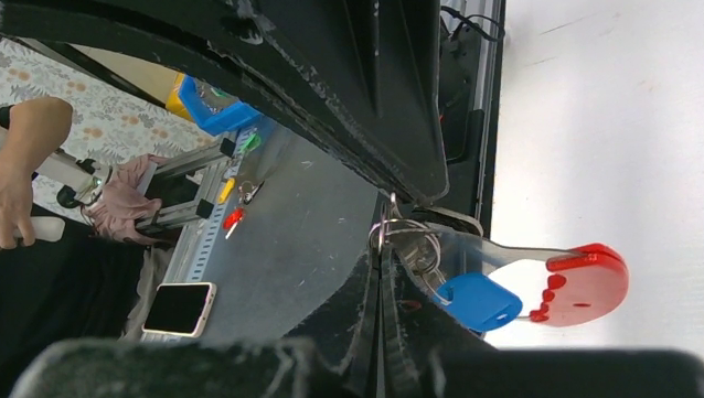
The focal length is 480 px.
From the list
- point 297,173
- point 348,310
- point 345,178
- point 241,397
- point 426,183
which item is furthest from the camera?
point 297,173

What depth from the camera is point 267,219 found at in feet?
2.326

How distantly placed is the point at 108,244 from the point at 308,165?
1.988 feet

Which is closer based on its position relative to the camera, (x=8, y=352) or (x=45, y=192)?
(x=8, y=352)

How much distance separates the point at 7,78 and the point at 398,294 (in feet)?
8.748

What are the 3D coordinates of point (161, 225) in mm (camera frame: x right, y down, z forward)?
(-359, 50, 930)

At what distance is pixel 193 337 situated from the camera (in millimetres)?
687

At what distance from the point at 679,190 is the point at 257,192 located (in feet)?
1.883

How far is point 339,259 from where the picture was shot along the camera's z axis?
56.5cm

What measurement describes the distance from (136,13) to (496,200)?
395 millimetres

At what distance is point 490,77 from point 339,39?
441 millimetres

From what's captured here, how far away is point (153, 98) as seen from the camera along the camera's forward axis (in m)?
2.670

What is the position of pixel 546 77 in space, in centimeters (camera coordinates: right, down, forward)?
(20.2, -12.6, 48.0)

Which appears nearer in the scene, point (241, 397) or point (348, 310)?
point (241, 397)

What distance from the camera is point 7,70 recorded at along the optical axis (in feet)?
7.273

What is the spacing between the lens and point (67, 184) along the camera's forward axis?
0.982 meters

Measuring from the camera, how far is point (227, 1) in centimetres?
10.2

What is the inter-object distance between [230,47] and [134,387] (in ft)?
0.312

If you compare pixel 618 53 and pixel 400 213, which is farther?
pixel 618 53

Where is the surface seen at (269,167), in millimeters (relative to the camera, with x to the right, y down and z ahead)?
(-129, -51, 770)

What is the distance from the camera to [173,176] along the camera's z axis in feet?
3.267

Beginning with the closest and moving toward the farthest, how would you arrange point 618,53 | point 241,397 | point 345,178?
point 241,397 → point 618,53 → point 345,178

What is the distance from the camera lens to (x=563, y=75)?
0.466 metres
